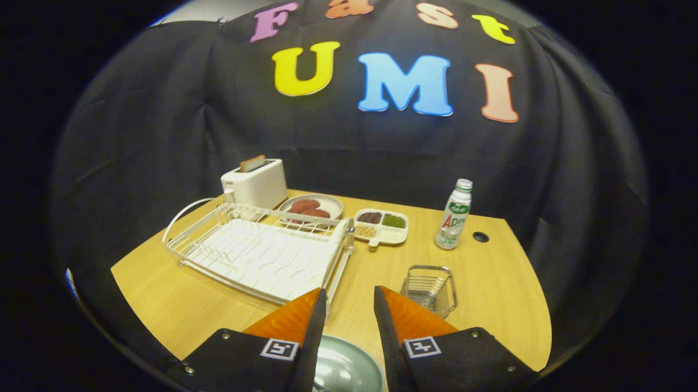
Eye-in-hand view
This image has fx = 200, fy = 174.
Determine whether pixel (201, 130) is positioned farther from the camera than the bottle at (454, 216). Answer yes or no. Yes.
Does the gap between the lens and the wooden table at (496, 288) exceed 0.14 m? Answer yes or no. Yes.
Please report the distance between the lens and the dish rack at (258, 257). 0.410 m.
Pick the nearer of the food tray at (382, 226) and pixel (330, 297). Pixel (330, 297).
What distance is the toaster at (256, 182) from the camera at? 0.539 m.
Where along the depth axis is pixel (218, 175), counting from the camera? 0.890 m.
Taking depth into account, what's the distance between the dish rack at (258, 257) and the toaster at (256, 182)? 0.247 m.
